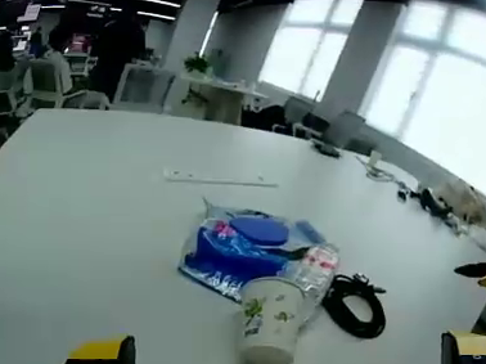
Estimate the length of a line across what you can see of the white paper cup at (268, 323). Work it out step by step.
True size ≈ 5.8 cm
Edge pixels: (242, 323), (300, 323)
Size in the image = 300 − 242 = 58 px
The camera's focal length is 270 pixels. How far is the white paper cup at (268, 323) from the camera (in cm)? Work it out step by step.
Depth = focal length × true size / size in the image = 270 × 5.8 / 58 = 27.0 cm
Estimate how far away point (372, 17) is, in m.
2.505
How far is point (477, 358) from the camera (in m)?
0.074
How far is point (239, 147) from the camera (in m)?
0.897
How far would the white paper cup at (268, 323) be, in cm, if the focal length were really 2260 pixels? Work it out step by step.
Depth = focal length × true size / size in the image = 2260 × 5.8 / 58 = 226.0 cm
